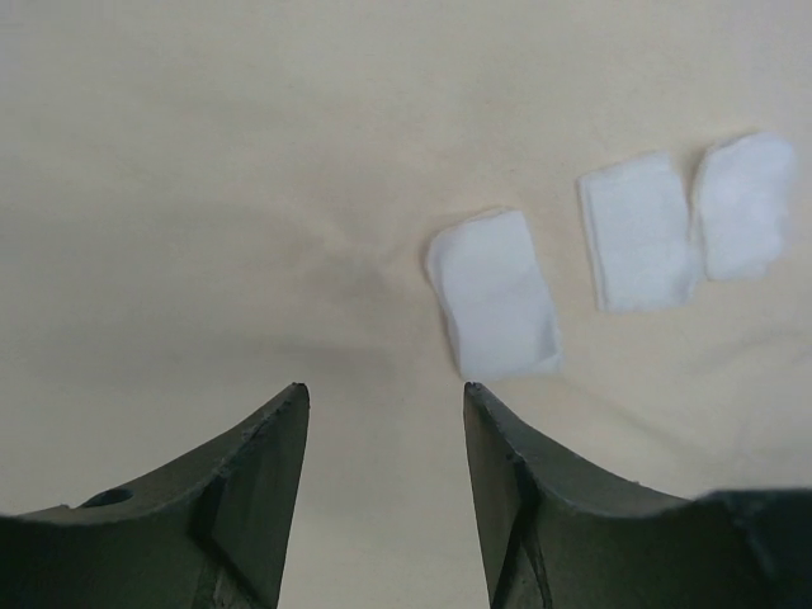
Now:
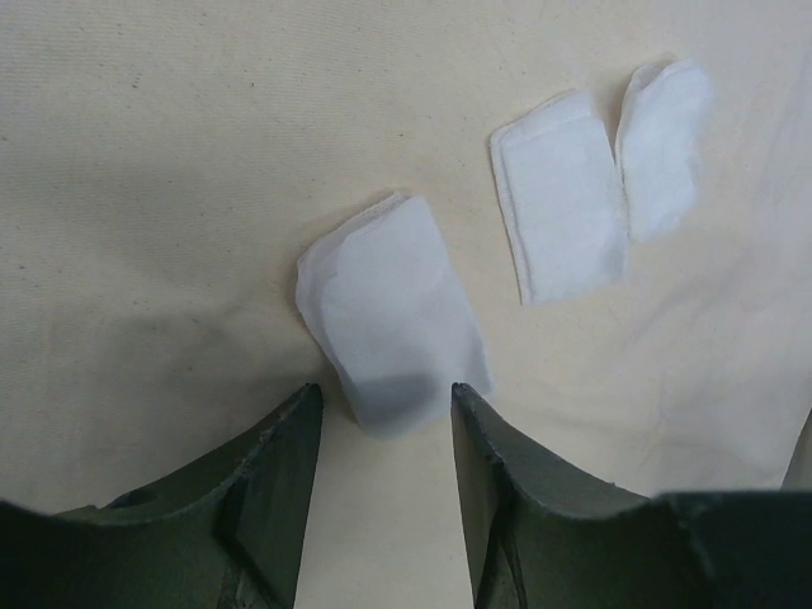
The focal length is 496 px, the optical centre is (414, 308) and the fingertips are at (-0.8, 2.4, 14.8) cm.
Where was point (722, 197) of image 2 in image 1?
out of view
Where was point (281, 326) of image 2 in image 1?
[414, 278]
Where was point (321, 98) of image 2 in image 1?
[459, 141]
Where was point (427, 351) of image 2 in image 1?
[511, 324]
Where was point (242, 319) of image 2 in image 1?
[392, 267]
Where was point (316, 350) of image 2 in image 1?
[435, 300]
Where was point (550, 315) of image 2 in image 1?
[622, 323]
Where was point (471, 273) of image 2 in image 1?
[554, 275]
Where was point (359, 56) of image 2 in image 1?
[487, 118]
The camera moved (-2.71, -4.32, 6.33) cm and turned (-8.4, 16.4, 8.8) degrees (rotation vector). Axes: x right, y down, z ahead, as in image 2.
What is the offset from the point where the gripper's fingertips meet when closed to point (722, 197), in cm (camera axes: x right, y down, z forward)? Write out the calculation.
Same point in image 1: out of view, so can't triangulate
Depth by eye ~ 25.2 cm
Right of the camera ~ 15.9 cm
Down from the camera ~ -5.7 cm
Offset = (right, down, depth) - fingertips = (15.9, -5.7, 25.2) - (-0.8, 2.4, 14.8) = (16.7, -8.1, 10.4) cm
Between the fingers? no
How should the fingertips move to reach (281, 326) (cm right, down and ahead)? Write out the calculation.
Same point in image 1: (414, 278)
Lens distortion: small
Corrected for the turn = (414, 278) rotated by (8.4, -16.4, -8.8) degrees = (256, 212)
Disparity in y = 212 - 326 = -114 px
Pixels from centre = 212 - 308 = -96 px
Depth = (focal length * move down - pixels from centre * move ahead) / disparity = (496 * (-4.32) - (-96) * 6.33) / (-114) = (-2142.72 - (-607.68)) / (-114) = -1535.04 / (-114) = 13.5 cm
Right of the camera = (x - centre x) * depth / focal length = (281 - 414) * 13.5 / 496 = -3.6 cm
Down from the camera = (y - centre y) * depth / focal length = (326 - 308) * 13.5 / 496 = 0.5 cm
Offset = (right, down, depth) - fingertips = (-3.6, 0.5, 13.5) - (-0.8, 2.4, 14.8) = (-2.8, -1.9, -1.3) cm
Between the fingers? no
